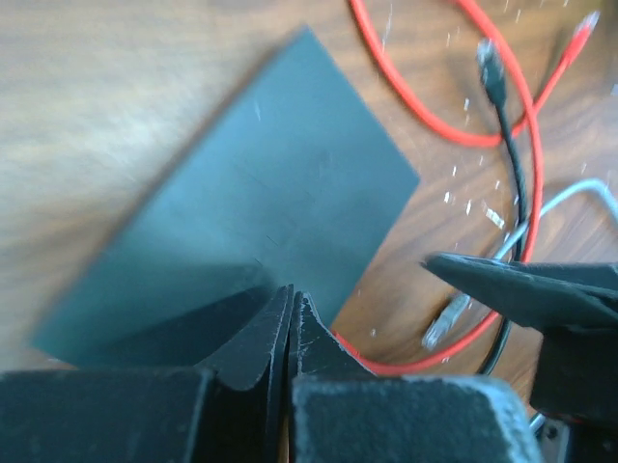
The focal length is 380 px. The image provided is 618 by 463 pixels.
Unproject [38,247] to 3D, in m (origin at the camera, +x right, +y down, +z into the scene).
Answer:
(-0.101, 0.005, 0.136)

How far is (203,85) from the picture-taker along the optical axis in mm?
164

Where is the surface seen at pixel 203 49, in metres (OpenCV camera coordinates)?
(-0.049, -0.081, 0.163)

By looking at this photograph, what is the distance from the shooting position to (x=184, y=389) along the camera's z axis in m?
0.033

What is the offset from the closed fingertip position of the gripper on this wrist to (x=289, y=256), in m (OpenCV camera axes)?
(-0.003, -0.015, 0.017)

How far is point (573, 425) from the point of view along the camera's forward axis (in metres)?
0.171

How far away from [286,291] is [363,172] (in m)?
0.078

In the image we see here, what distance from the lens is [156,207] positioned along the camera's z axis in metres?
0.134

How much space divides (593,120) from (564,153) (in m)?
0.069

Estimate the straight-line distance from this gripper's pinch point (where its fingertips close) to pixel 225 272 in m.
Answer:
0.029

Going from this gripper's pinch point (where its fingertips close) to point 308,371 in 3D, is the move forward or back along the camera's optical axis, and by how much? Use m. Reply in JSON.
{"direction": "back", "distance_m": 0.076}

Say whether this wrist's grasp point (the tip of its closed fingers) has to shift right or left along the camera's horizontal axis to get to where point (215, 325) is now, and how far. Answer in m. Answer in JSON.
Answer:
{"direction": "left", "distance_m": 0.031}

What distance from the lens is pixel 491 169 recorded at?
28.5cm

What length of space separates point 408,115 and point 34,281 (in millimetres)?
209

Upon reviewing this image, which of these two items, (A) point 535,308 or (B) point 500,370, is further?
(B) point 500,370

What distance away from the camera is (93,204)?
0.145 metres

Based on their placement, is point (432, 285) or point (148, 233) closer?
point (148, 233)

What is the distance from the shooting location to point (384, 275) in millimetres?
232

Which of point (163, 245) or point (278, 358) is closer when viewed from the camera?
point (278, 358)

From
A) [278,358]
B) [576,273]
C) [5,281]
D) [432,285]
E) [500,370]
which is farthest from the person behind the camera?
[500,370]

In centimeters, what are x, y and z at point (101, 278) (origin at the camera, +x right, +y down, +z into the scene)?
(-7.2, 1.5, 12.6)

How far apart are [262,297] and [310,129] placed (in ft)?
0.250

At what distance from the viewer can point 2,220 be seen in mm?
130

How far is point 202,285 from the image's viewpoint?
5.70 inches

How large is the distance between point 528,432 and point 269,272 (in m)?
0.135

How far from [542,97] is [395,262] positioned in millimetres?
203

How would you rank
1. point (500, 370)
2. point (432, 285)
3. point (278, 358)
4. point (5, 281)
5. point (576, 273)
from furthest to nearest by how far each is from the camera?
1. point (500, 370)
2. point (432, 285)
3. point (576, 273)
4. point (5, 281)
5. point (278, 358)
